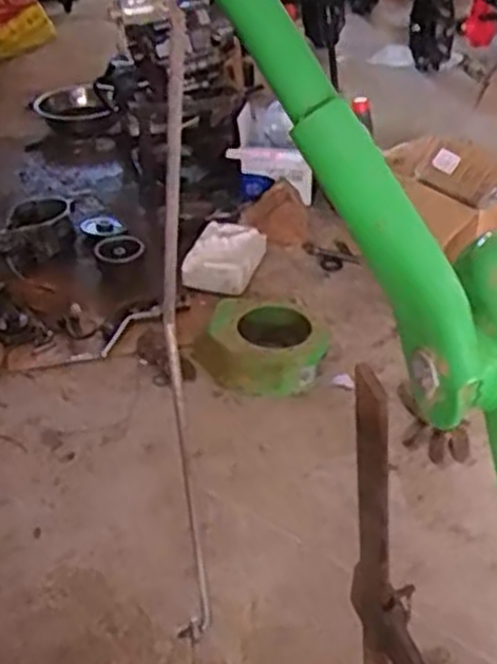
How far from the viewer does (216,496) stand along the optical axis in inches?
46.91

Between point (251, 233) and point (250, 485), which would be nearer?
point (250, 485)

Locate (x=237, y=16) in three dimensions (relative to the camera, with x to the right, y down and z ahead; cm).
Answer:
(-0.6, -16.4, 41.5)

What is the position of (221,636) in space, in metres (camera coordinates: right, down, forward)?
(-0.034, 0.380, 1.008)

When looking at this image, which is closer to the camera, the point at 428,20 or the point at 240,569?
the point at 240,569

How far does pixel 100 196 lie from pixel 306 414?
709 mm

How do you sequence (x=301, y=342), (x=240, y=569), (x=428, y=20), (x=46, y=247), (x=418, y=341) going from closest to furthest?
(x=418, y=341) → (x=240, y=569) → (x=301, y=342) → (x=46, y=247) → (x=428, y=20)

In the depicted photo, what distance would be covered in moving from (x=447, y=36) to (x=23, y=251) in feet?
4.669

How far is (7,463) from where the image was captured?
1.214 meters

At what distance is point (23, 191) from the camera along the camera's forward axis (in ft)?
5.517

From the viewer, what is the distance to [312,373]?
132.7cm

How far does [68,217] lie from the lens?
1.517 meters

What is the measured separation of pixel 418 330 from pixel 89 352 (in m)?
1.046

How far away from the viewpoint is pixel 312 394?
131.6cm

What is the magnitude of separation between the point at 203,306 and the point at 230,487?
14.45 inches

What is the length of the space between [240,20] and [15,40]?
1811 mm

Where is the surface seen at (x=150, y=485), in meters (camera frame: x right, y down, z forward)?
(-0.146, 0.227, 1.190)

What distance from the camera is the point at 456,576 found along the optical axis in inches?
44.39

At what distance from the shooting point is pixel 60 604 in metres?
1.051

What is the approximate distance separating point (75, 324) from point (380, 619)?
0.895 m

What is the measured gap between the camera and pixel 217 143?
5.768 feet

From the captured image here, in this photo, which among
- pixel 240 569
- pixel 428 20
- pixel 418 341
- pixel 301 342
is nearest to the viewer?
pixel 418 341

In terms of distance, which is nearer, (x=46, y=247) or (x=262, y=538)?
(x=262, y=538)
